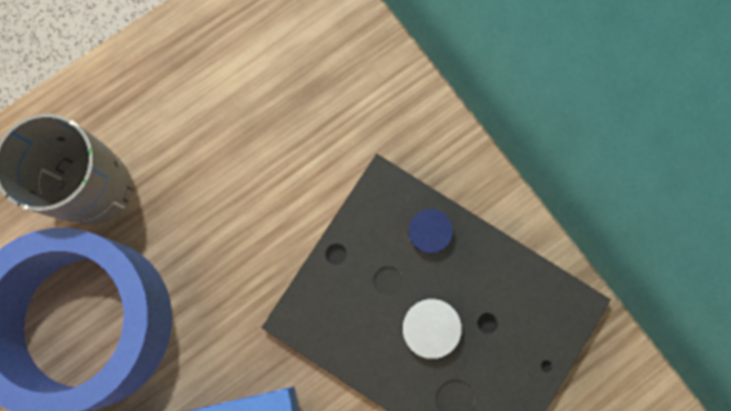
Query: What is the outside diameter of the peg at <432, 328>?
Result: 3 centimeters
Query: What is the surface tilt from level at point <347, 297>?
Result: 0 degrees
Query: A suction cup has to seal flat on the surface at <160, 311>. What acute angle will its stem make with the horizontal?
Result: 0 degrees
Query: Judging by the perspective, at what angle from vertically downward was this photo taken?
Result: 10 degrees
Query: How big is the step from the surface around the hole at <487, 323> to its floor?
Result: 1 centimeter
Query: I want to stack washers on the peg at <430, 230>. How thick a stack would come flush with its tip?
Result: 1 centimeter
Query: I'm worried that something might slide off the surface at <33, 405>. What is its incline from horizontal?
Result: 0 degrees
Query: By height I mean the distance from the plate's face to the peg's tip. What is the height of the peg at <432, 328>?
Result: 1 centimeter
